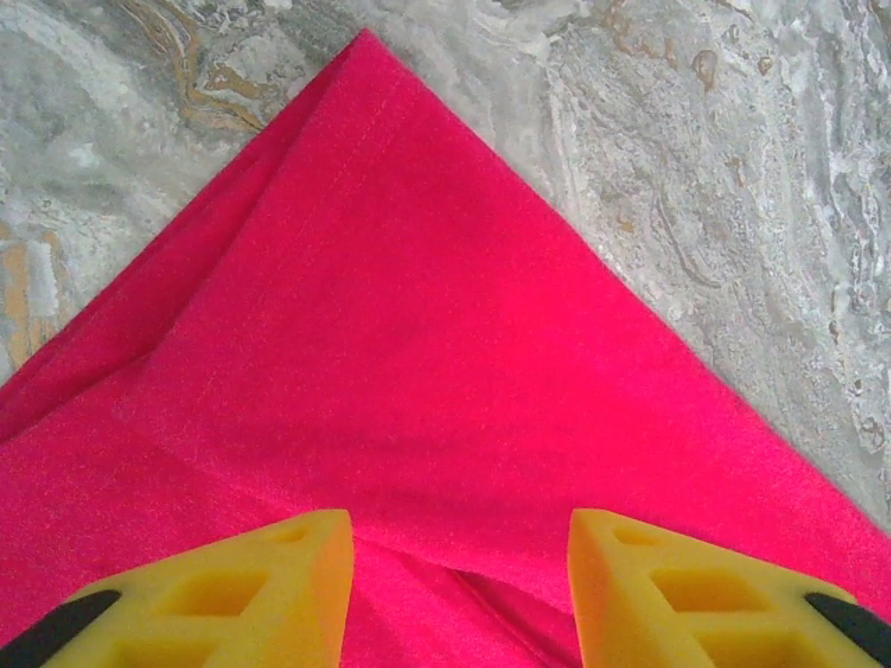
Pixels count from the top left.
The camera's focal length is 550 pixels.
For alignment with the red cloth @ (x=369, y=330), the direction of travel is left.
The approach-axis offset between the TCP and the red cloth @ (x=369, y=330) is 8.0 centimeters.
